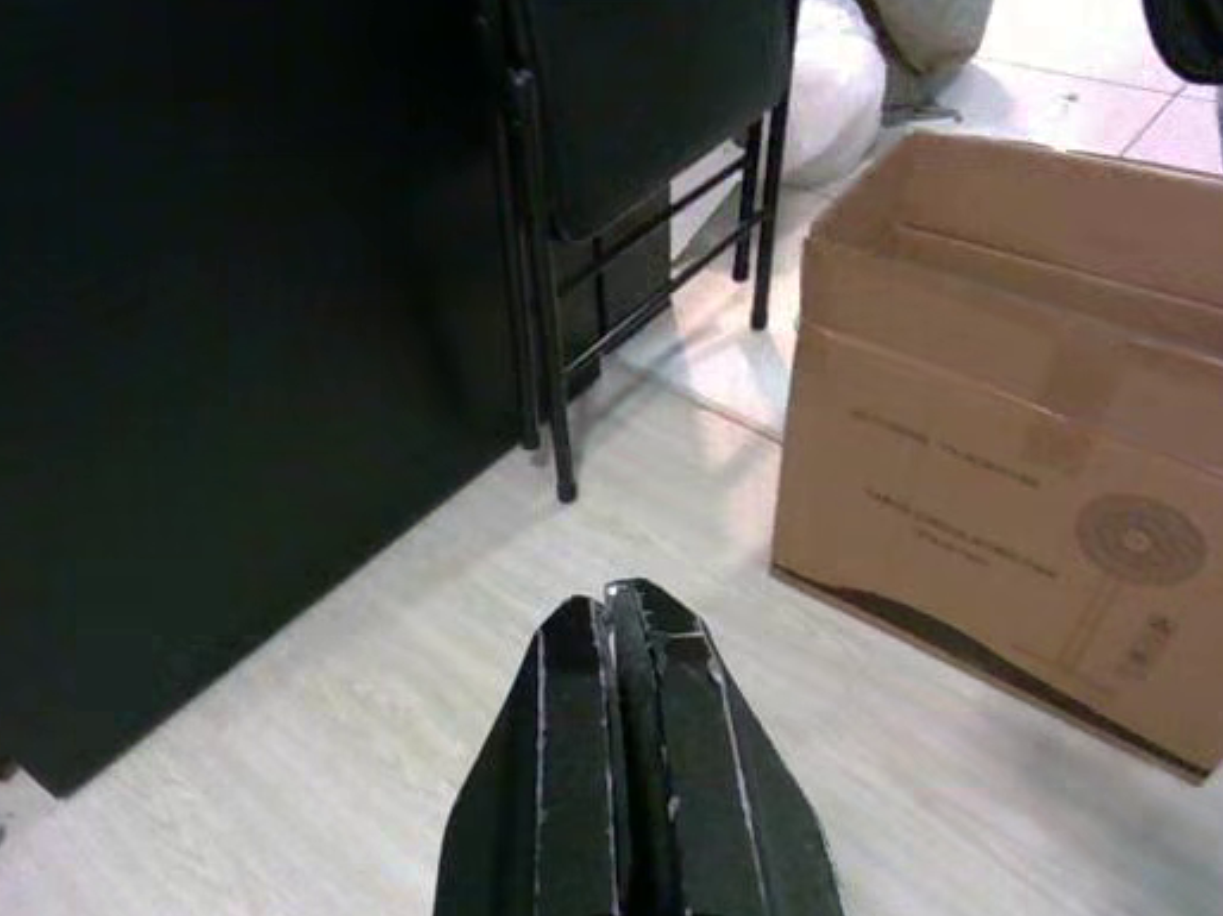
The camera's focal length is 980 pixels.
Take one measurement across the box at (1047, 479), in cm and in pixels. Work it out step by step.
Real size ≈ 46.0 cm
Edge pixels: (1024, 693), (1082, 158)
Size in the image = √((1082 − 1024)² + (693 − 158)²) = 538 px
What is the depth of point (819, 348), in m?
0.787
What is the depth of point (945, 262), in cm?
87.6
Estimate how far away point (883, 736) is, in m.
0.918
